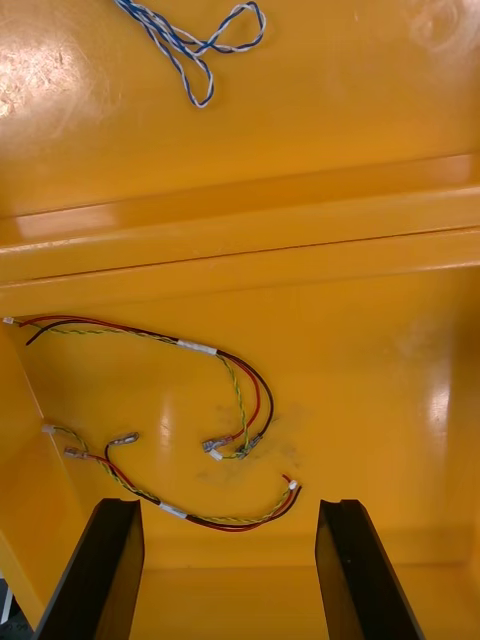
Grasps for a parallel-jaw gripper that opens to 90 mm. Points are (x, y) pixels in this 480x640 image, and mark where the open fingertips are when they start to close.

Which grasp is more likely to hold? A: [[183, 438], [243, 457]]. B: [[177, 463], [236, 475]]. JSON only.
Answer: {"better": "A", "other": "misses"}

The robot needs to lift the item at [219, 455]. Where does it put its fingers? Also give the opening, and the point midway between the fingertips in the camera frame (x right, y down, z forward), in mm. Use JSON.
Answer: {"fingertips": [[188, 441], [238, 452]], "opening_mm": 35, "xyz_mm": [-12, 87, 270]}

